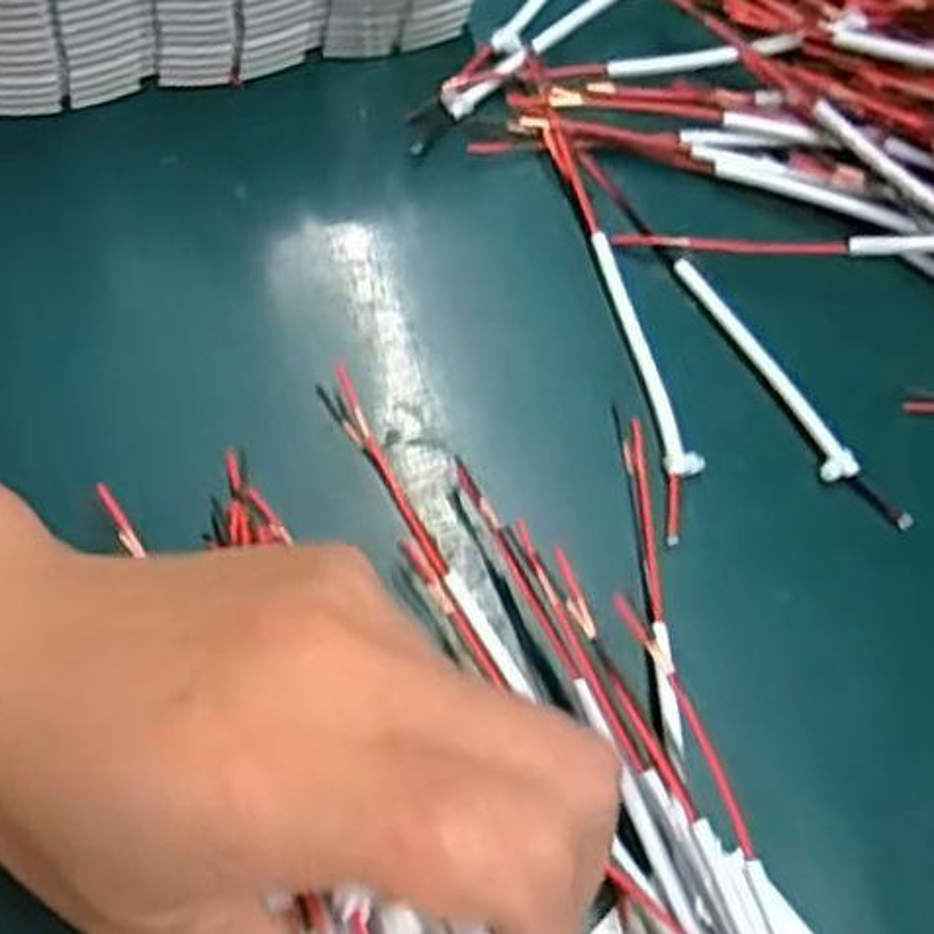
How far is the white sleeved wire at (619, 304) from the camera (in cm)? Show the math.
Edge pixels: (543, 117), (677, 542)
Real span ≈ 12.1 cm
Span in the image = √((677 − 543)² + (542 − 117)²) = 446 px
Focal length ≈ 1190 px
Distance = focal length × real span / span in the image = 1190 × 12.1 / 446 = 32.3 cm
